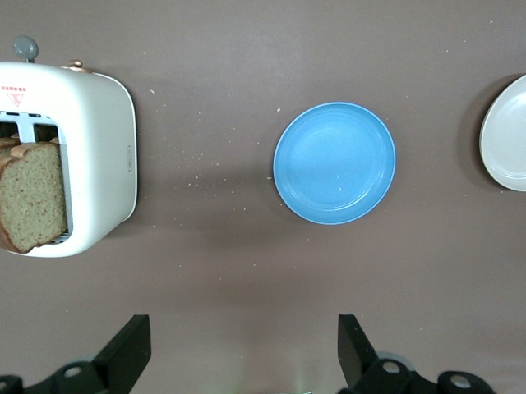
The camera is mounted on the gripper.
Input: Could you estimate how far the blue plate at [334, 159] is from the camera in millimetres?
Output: 525 millimetres
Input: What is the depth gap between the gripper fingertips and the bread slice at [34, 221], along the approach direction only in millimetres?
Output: 173 millimetres
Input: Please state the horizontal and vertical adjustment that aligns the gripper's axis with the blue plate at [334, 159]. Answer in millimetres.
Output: Right: 123 millimetres, up: 97 millimetres
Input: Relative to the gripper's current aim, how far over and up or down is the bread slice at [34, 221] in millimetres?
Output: Left: 236 millimetres, up: 25 millimetres
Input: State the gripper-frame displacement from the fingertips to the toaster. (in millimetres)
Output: Left: 193 millimetres, up: 148 millimetres, forward: 192 millimetres
